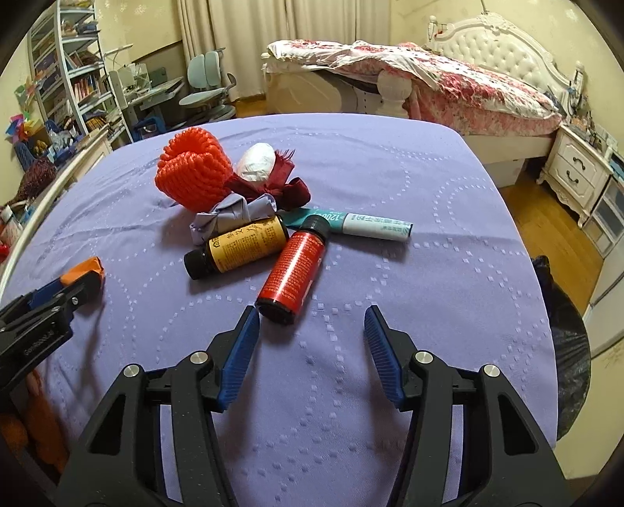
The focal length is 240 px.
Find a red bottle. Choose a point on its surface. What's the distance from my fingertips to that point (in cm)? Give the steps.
Where the fingertips would meet: pixel (315, 318), depth: about 12.9 cm
Red bottle: pixel (296, 265), depth: about 13.3 cm
Forward = object depth - fingertip depth = 13.3 - 12.9 = 0.4 cm
Right of the fingertips: about -1.0 cm
Down from the fingertips: about -2.9 cm
Distance = sqrt(forward^2 + right^2 + down^2) = sqrt(0.4^2 + (-1.0)^2 + (-2.9)^2) = 3.1 cm
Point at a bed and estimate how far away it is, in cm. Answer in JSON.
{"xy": [449, 82], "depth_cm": 51.0}
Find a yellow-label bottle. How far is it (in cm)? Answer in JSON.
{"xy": [246, 246], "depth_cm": 14.7}
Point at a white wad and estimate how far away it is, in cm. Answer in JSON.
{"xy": [256, 162], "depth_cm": 18.1}
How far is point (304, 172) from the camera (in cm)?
22.5
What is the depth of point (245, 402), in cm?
10.3
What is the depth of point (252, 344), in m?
0.103
